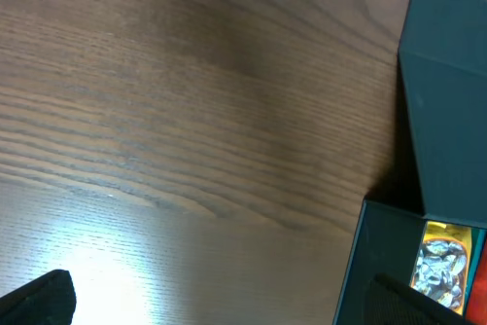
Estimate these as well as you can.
the lid @ (463, 35) from gripper fingertips:
42.2 centimetres.
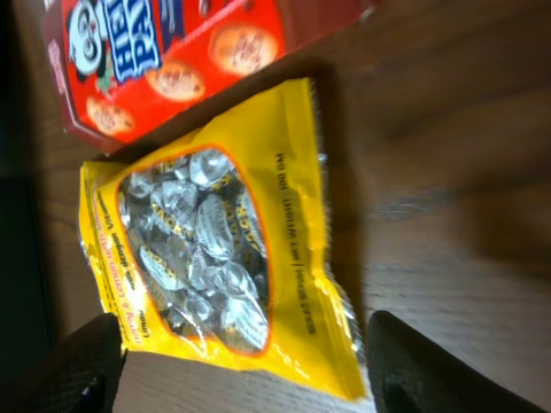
the biscuit-stick box @ (146, 55) from gripper fingertips:
9.8 centimetres.
